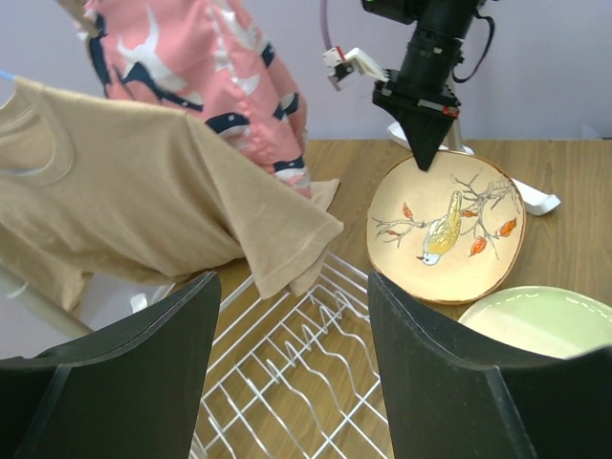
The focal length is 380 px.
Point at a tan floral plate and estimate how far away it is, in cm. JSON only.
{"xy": [447, 224], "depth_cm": 49.4}
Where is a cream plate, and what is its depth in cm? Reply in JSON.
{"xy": [547, 320], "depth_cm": 44.1}
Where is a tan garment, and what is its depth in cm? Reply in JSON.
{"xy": [124, 190], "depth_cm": 42.0}
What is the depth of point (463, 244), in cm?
48.7
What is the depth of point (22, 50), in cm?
51.5
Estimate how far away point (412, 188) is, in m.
0.505
